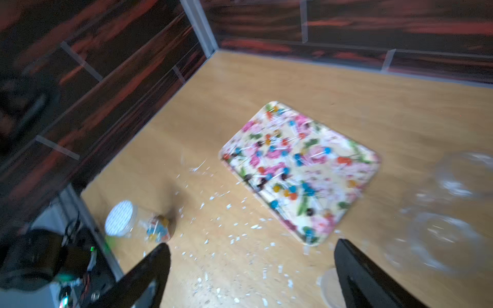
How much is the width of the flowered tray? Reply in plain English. Best guess: 30.5 centimetres.
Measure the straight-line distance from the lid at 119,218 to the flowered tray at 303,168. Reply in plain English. About 36.4 centimetres, straight-line.
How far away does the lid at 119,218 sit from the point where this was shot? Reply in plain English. 30.4 centimetres from the camera.
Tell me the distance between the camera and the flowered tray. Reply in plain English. It's about 37.3 centimetres away.
